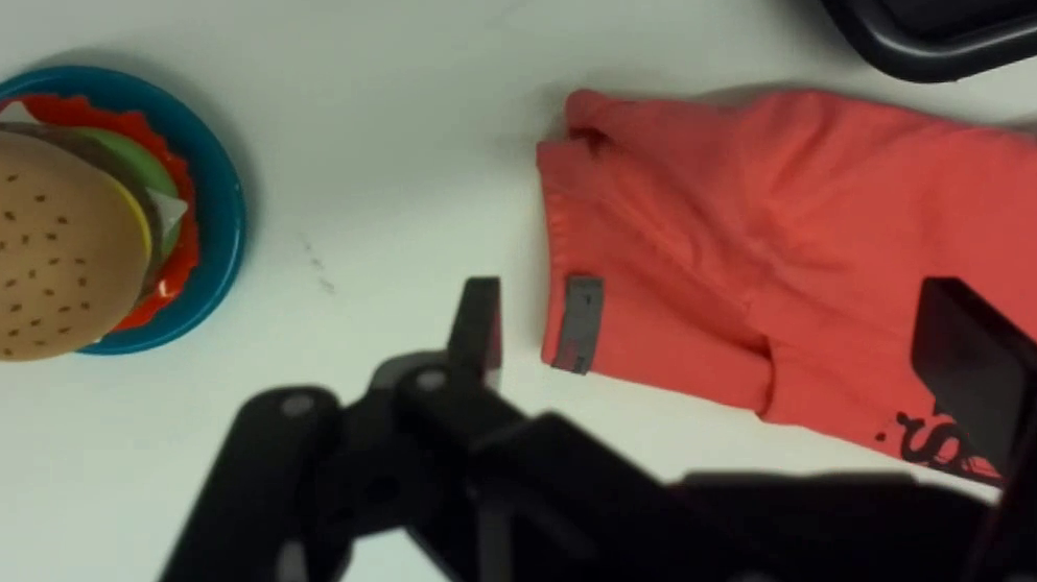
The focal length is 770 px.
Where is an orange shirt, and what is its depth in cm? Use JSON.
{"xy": [876, 239], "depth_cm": 26.9}
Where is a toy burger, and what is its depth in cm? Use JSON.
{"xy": [19, 249], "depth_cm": 20.1}
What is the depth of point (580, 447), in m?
0.093
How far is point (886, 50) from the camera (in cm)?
24.6
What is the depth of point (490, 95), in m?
0.272
